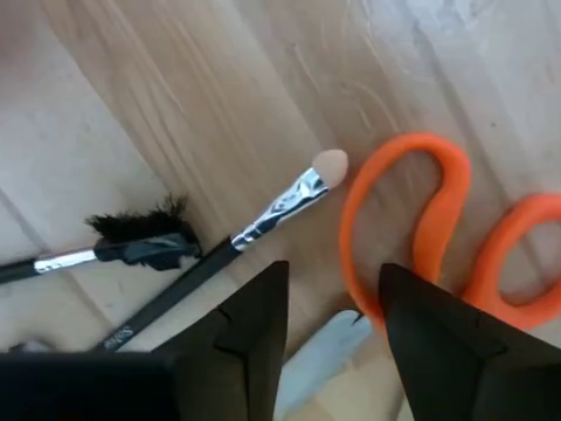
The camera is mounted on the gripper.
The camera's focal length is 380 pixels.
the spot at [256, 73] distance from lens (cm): 10
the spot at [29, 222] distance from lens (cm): 12
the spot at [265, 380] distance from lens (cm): 7
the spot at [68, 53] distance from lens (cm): 10
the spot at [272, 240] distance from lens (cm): 11
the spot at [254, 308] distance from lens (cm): 8
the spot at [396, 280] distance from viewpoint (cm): 9
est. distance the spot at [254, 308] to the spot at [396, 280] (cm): 4
